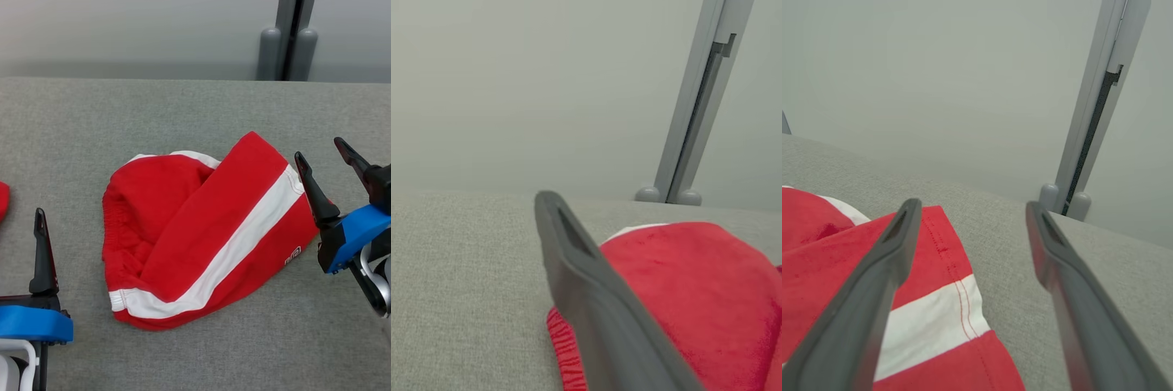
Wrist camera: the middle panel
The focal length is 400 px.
further back: the spot at (x=427, y=208) or the spot at (x=546, y=376): spot at (x=427, y=208)
3D distance between the spot at (x=427, y=208) and the spot at (x=486, y=46) (centimetres): 33.9
range to the spot at (x=587, y=43) (centimetres): 61.7
the spot at (x=445, y=110) depth estimate (centimetres): 62.9
measured distance the spot at (x=542, y=345) to the spot at (x=654, y=88) (centimetres): 51.6
